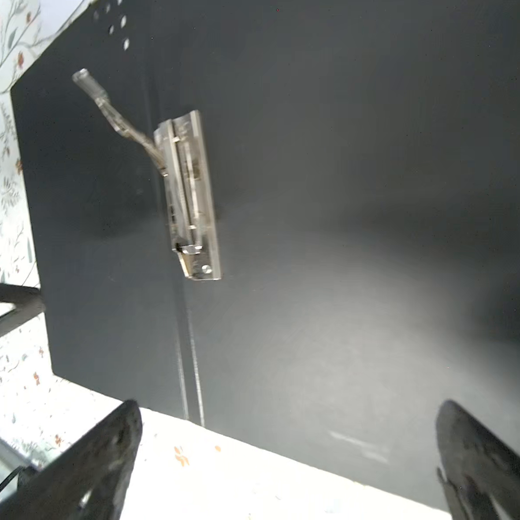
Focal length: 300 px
Q1. Operator question: how far should I jog the arm left/right and up/down to center on the clip @ (189, 197), in cm?
A1. left by 6.6 and up by 2.6

Q2. Ignoring left-right and up-down, how far ahead of the fingers along the tool axis is the clip @ (189, 197), in cm? Digits only.
A2. 13.2

